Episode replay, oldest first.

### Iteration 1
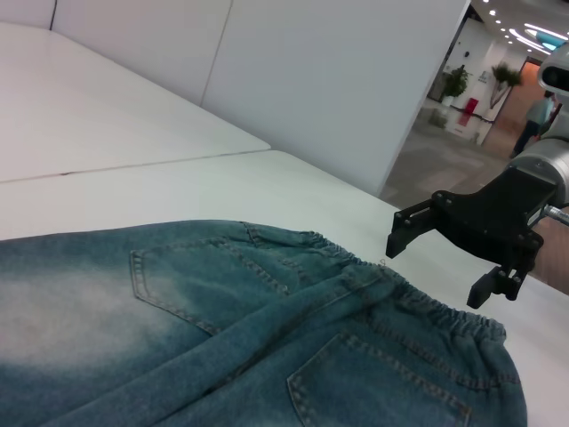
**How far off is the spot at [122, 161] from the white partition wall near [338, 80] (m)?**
0.413

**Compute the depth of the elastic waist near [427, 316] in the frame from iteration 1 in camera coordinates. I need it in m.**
0.493

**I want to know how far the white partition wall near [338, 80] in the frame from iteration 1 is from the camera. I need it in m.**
0.883


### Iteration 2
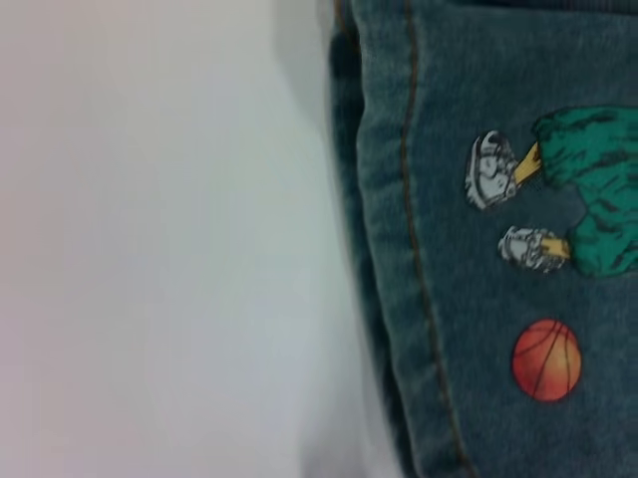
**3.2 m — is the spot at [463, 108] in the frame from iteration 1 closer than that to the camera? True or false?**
false

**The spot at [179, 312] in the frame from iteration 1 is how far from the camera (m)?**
0.388


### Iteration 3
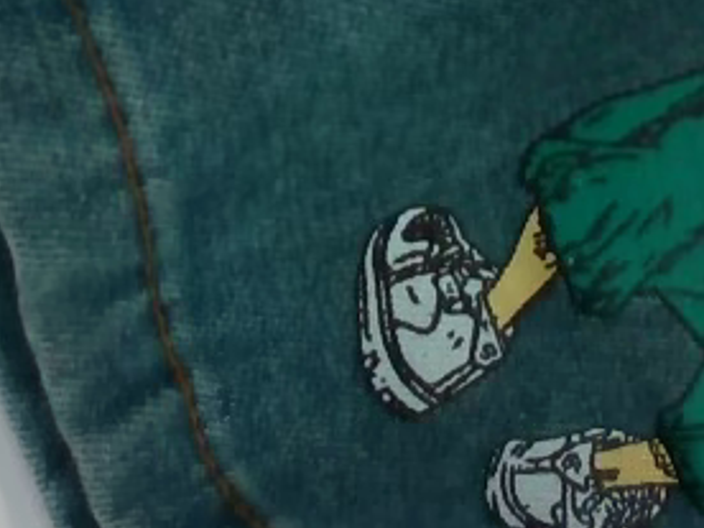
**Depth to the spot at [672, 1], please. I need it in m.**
0.203


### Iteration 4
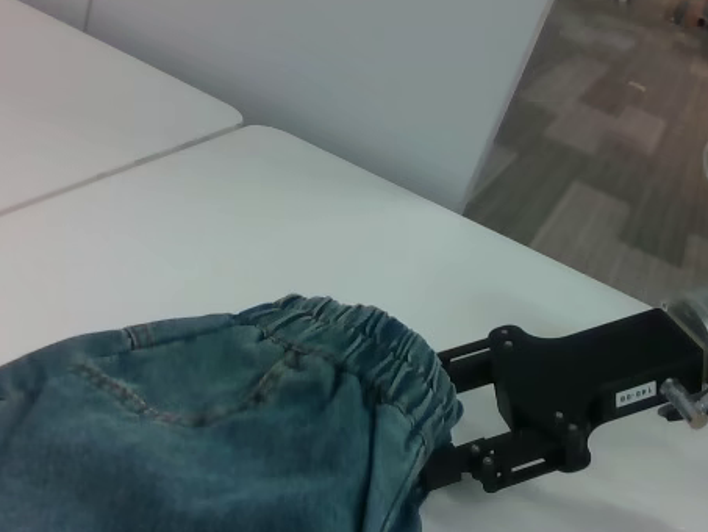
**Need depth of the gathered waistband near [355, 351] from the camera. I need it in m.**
0.473

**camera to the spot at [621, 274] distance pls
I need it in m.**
2.178

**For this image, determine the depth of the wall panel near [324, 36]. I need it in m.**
0.778

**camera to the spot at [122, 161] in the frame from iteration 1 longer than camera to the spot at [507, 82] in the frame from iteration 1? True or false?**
false

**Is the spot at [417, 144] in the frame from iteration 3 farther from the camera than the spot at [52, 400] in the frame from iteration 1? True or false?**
false

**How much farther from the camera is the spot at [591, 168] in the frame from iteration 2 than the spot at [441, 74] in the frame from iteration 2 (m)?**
0.029

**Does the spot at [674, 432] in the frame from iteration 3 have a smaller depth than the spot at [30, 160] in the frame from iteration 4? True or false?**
true

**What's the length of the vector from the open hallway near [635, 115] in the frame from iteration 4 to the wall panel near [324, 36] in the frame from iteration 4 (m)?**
2.955

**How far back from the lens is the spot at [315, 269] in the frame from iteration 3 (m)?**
0.199

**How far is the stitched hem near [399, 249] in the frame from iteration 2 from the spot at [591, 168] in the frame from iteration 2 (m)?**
0.079

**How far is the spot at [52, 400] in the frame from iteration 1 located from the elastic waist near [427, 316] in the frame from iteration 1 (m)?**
0.328

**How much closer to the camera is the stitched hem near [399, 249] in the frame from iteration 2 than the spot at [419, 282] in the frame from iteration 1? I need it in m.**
0.413

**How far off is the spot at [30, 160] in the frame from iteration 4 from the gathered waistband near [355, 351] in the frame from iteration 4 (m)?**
0.265

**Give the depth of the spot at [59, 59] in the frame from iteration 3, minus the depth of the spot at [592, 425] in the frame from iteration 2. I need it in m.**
-0.041

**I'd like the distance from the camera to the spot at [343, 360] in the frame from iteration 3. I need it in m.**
0.201

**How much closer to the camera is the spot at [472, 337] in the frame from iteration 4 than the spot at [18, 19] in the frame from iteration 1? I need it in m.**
0.420

